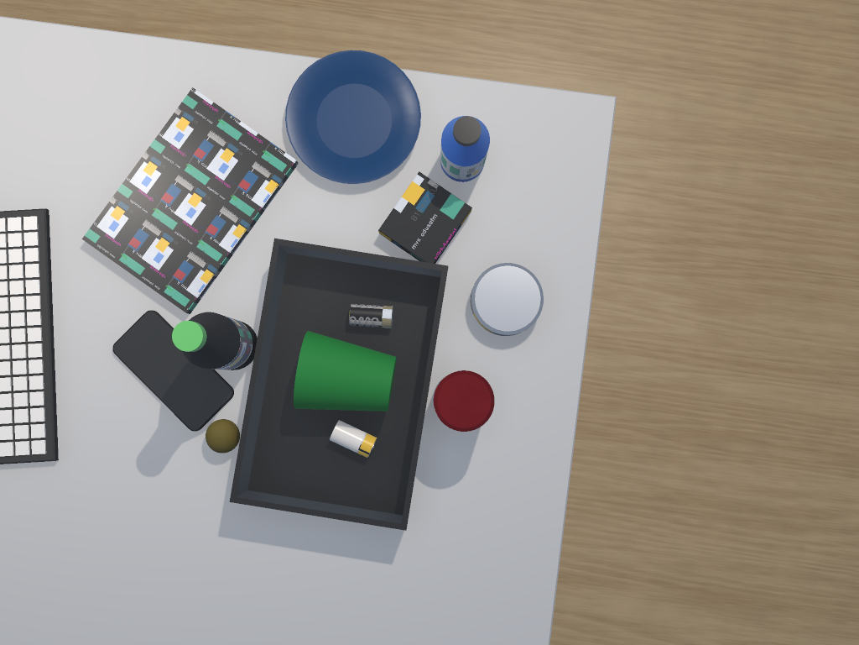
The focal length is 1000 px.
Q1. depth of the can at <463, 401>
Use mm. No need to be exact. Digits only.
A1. 1075

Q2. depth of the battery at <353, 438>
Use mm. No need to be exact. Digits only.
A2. 1165

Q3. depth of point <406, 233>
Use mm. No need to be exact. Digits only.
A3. 1179

